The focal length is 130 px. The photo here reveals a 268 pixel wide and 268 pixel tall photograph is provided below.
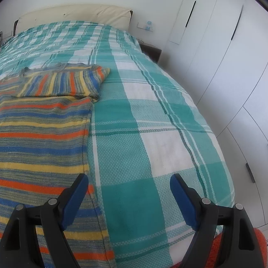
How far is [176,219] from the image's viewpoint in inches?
5.27

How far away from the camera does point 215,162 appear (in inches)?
8.50

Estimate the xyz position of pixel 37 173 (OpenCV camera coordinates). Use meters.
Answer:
(-0.122, 0.049, 0.122)

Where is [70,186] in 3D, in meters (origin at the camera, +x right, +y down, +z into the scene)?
(-0.076, 0.062, 0.128)

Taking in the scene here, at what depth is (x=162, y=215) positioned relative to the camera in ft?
0.448

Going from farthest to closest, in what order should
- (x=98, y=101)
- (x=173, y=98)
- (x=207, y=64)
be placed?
(x=207, y=64) > (x=173, y=98) > (x=98, y=101)

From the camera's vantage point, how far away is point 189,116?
29.2 centimetres

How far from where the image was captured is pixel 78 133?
179mm

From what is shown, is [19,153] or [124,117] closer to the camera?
[19,153]

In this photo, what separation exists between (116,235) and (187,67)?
153.6 cm

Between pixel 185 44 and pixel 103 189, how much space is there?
1.716 metres

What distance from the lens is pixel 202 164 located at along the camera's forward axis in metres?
0.200

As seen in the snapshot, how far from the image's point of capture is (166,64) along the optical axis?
163.6 cm

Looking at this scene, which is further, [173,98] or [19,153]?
[173,98]

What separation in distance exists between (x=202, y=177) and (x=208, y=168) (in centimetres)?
2.9

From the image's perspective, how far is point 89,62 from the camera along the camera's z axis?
0.380 metres

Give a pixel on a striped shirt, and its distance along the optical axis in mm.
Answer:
[61, 84], 256 mm

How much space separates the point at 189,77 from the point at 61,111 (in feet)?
4.501
